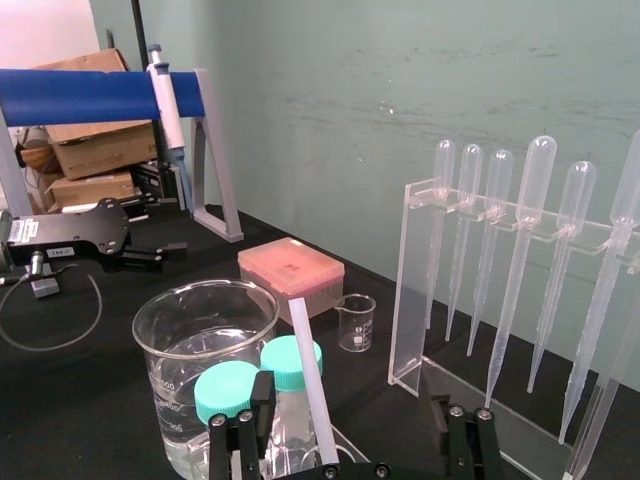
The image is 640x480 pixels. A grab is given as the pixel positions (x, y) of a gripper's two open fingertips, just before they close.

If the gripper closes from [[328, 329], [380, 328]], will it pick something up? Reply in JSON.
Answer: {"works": true}

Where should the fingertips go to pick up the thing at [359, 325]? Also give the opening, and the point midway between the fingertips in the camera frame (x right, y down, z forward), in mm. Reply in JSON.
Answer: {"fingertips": [[325, 325], [383, 328]], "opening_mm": 60, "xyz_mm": [32, 84, 411]}

